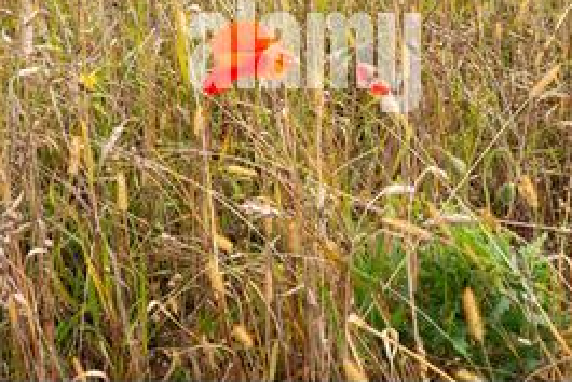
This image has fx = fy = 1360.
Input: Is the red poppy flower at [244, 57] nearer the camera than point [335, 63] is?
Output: yep
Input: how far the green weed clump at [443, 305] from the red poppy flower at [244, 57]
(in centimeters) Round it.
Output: 29 cm
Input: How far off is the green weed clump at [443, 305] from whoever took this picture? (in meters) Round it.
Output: 1.25 m
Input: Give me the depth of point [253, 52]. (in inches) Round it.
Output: 48 in
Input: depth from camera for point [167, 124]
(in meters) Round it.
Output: 1.52 m
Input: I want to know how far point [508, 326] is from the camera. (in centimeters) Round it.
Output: 124 cm
